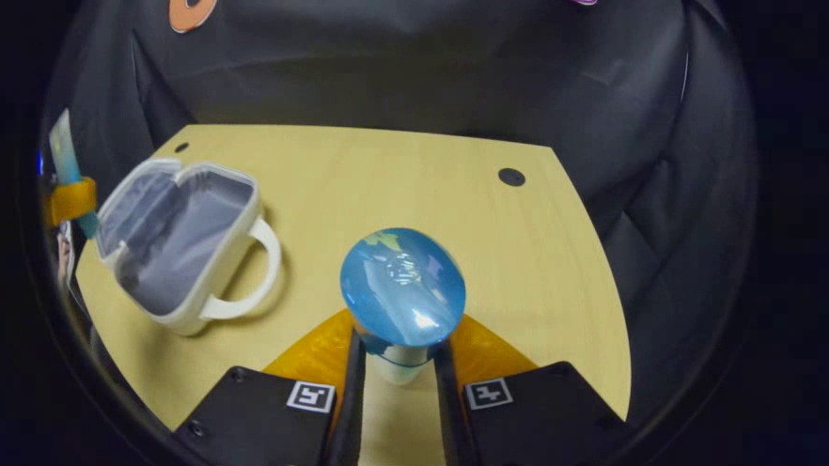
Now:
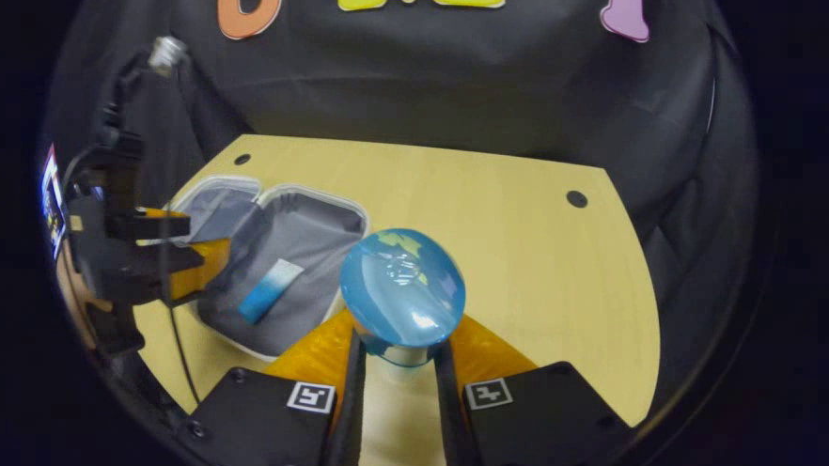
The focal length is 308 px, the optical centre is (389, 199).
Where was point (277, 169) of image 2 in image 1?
[208, 154]
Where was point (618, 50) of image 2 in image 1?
[562, 16]
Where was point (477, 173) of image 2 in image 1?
[401, 151]
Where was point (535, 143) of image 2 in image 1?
[469, 119]
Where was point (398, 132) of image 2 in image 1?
[325, 114]
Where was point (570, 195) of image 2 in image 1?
[503, 173]
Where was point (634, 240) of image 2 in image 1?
[587, 223]
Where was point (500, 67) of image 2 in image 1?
[421, 38]
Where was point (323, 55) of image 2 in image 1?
[251, 41]
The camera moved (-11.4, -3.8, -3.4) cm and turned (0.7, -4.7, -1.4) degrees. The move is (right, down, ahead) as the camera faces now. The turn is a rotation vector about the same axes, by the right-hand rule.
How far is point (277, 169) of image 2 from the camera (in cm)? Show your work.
In image 1: (208, 154)
Lens distortion: too large to triangulate
Depth ≈ 68.2 cm
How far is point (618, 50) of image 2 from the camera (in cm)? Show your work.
In image 1: (562, 16)
Lens distortion: too large to triangulate
Depth ≈ 44.3 cm
